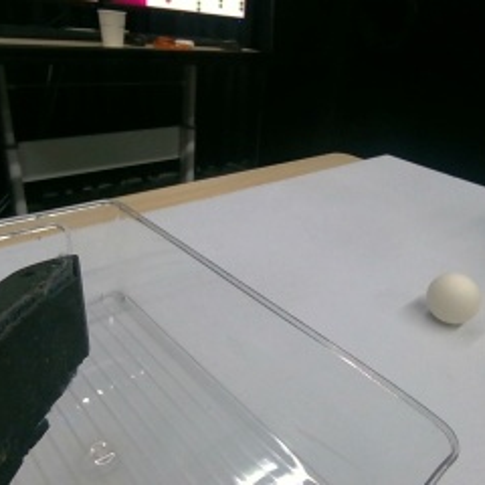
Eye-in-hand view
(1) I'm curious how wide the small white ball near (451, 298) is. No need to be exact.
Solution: 4 cm
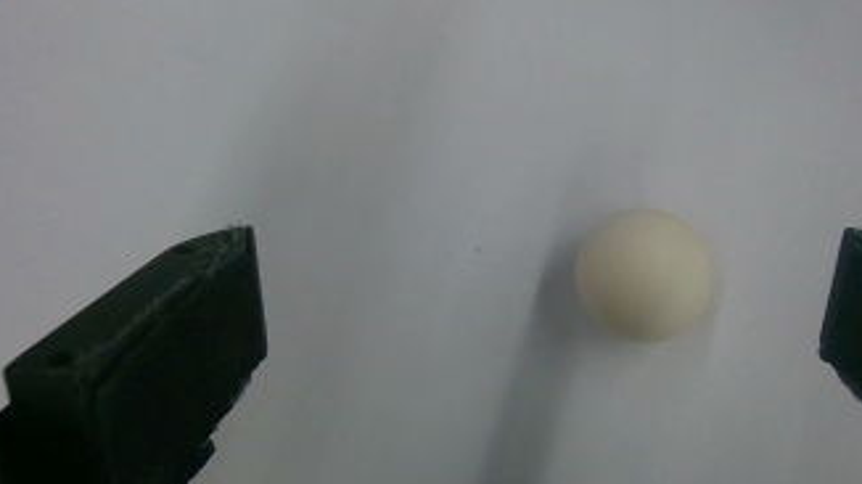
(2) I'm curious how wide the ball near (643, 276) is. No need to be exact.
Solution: 4 cm
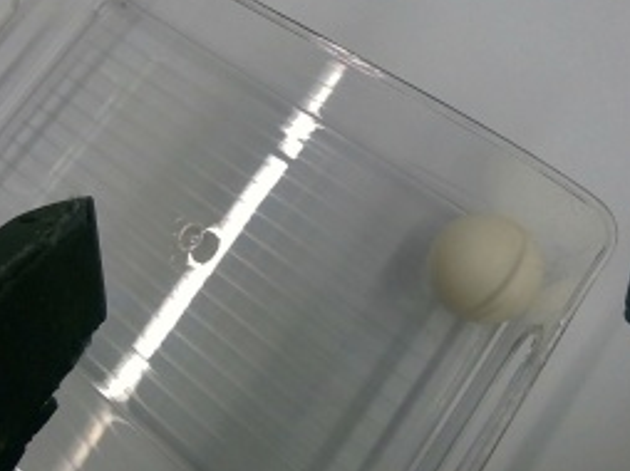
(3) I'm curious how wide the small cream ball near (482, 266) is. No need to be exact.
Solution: 4 cm
